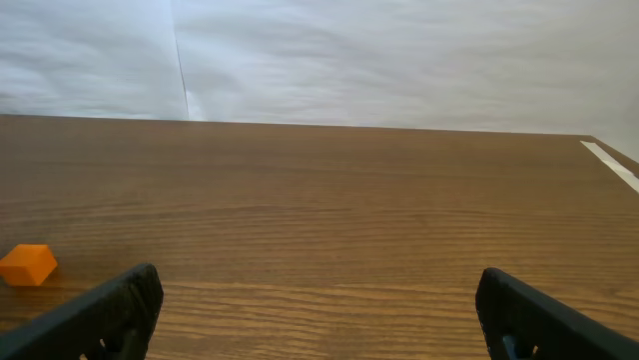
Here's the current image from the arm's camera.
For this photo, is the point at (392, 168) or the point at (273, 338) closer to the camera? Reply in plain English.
Looking at the point at (392, 168) and the point at (273, 338), what sits nearer the lens is the point at (273, 338).
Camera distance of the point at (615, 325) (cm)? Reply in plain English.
Seen from the camera, the point at (615, 325) lies at a depth of 28.9cm.
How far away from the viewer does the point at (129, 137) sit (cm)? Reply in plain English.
The depth at the point at (129, 137) is 56.2cm.
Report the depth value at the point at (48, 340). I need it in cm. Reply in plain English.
In this image, the depth of the point at (48, 340) is roughly 6.2cm.
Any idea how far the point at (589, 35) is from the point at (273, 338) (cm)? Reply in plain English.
The straight-line distance between the point at (589, 35) and the point at (273, 338) is 69.4cm.
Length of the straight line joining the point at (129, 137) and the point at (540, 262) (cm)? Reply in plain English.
The 3D distance between the point at (129, 137) and the point at (540, 262) comes to 62.7cm.
